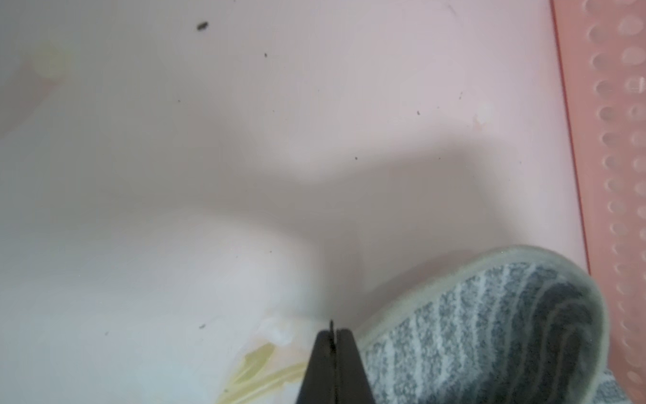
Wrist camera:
- closer to camera: pixel (41, 182) or pixel (395, 114)?
= pixel (41, 182)
- please estimate depth for pixel (140, 111)
Answer in cm. Number only.
= 10.9
- From the camera, how far is pixel (164, 235), in cm? Number only.
= 12.0
- Less than 20 cm from the camera: is that where pixel (1, 10) is? Write 1 for yes and 0 for no.
= 1
- What is the true 3D distance from pixel (41, 182) to pixel (395, 114), in cm? Number only.
= 13.4
- Now find how far pixel (140, 111) is from pixel (228, 74). Answer in cm. Number only.
= 3.2
- What's the camera depth reading for pixel (228, 74), in cm? Number only.
= 11.7
- Check whether the distance from the camera to pixel (196, 68) exceeds 6 cm. Write 1 for yes and 0 for no.
= 1
